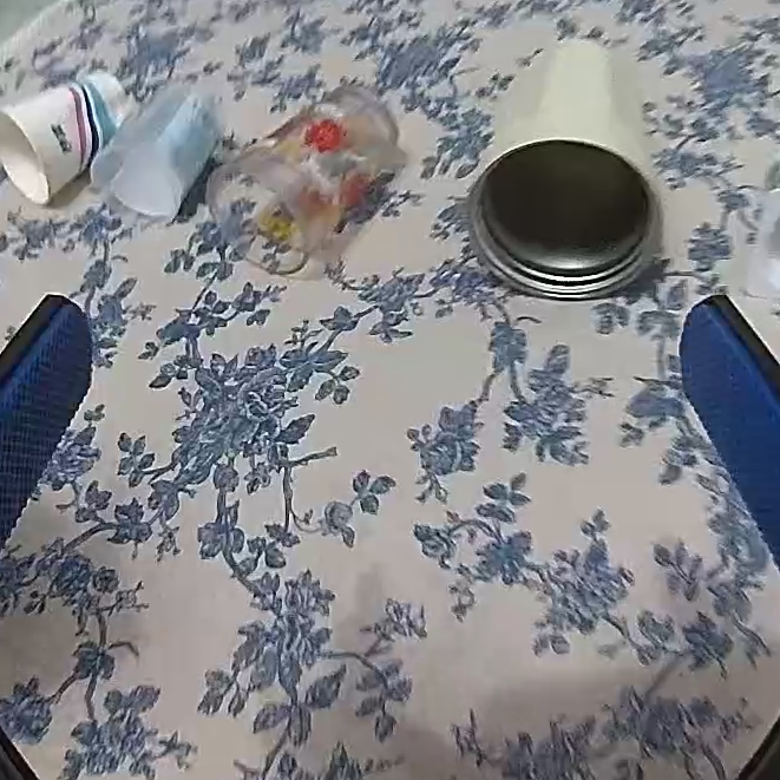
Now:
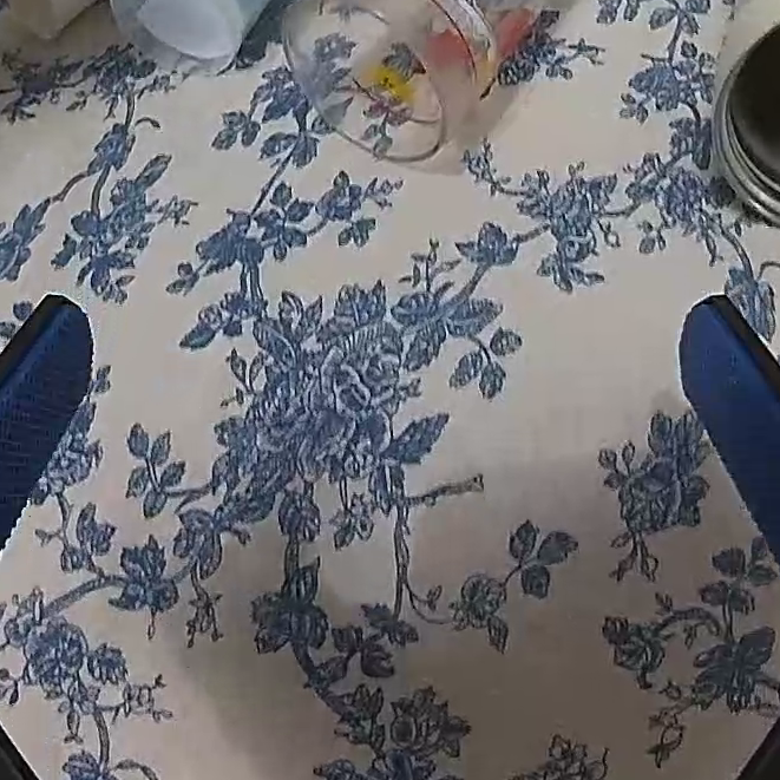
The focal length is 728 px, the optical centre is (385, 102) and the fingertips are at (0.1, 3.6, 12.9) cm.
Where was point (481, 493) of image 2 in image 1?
[335, 457]
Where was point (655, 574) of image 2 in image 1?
[446, 499]
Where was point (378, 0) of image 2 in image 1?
[265, 175]
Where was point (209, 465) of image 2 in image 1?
[169, 454]
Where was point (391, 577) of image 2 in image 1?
[281, 508]
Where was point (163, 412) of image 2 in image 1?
[139, 425]
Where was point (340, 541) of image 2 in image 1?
[250, 489]
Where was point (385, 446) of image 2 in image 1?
[276, 435]
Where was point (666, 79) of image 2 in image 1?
[463, 212]
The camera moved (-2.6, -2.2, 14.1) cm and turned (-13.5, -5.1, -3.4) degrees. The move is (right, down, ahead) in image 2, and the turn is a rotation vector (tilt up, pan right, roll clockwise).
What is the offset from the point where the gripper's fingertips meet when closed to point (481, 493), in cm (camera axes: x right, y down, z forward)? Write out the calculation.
Match in image 1: (335, 457)
Lens distortion: noticeable, but triangulation still works here
Without the rotation = (335, 457) rotated by (13.5, 5.1, 3.4) degrees = (387, 261)
Shift in y = 261 - 493 = -232 px
Pixels from centre = 261 - 102 = 159 px
Depth = (focal length * move down - pixels from centre * move ahead) / shift = (728 * (-2.2) - 159 * 14.1) / (-232) = (-1601.6 - 2241.9) / (-232) = -3843.5 / (-232) = 16.6 cm
Right of the camera: about 2.5 cm
Down from the camera: about 10.0 cm
From the fingertips = (right, down, depth) - fingertips = (2.5, 10.0, 16.6) - (0.1, 3.6, 12.9) = (2.4, 6.4, 3.7) cm
Would closing now pinch that exact spot? no
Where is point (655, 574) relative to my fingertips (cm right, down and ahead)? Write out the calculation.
Match in image 1: (446, 499)
Lens distortion: too large to triangulate
Estimated depth: about 14.3 cm
Right of the camera: about 6.7 cm
Down from the camera: about 11.6 cm
From the fingertips = (right, down, depth) - fingertips = (6.7, 11.6, 14.3) - (0.1, 3.6, 12.9) = (6.6, 8.0, 1.4) cm
Would closing now pinch that exact spot? no
